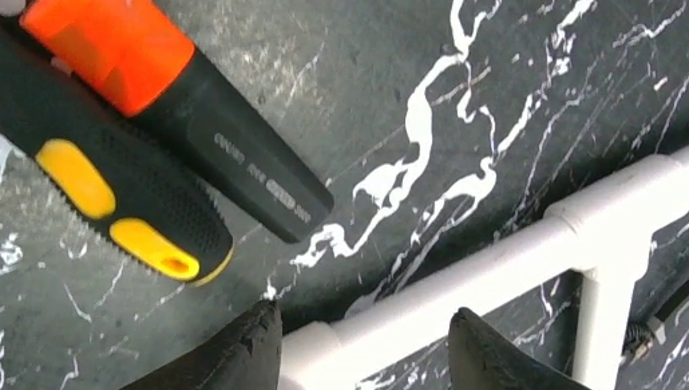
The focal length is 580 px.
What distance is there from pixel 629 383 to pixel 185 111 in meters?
0.38

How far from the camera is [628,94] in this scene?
0.27 metres

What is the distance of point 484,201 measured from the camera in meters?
0.26

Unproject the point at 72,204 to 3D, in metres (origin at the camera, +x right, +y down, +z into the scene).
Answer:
(-0.071, 0.003, 0.155)

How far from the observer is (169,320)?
20.9 cm

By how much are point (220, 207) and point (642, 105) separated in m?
0.21

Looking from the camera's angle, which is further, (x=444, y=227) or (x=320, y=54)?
(x=444, y=227)

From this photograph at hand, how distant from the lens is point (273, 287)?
0.22 m

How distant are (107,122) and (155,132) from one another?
0.046ft

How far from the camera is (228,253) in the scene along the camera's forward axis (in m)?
0.18

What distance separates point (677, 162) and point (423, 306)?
0.486 ft

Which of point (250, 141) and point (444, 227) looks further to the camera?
point (444, 227)

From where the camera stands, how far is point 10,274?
0.18m

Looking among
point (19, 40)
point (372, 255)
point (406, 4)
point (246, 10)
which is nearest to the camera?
point (19, 40)

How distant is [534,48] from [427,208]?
0.08 meters

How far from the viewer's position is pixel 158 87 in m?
0.16

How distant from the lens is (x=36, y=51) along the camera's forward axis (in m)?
0.15

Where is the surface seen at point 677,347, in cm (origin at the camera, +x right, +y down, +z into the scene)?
(25.3, 11.5, 41.6)

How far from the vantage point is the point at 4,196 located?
0.551 feet

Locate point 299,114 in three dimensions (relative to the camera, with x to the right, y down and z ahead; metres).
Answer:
(-0.015, -0.026, 0.198)

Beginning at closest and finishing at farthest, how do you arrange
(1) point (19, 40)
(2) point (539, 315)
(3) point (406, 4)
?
1. (1) point (19, 40)
2. (3) point (406, 4)
3. (2) point (539, 315)

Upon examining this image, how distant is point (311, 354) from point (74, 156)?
4.35 inches

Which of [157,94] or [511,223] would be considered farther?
[511,223]
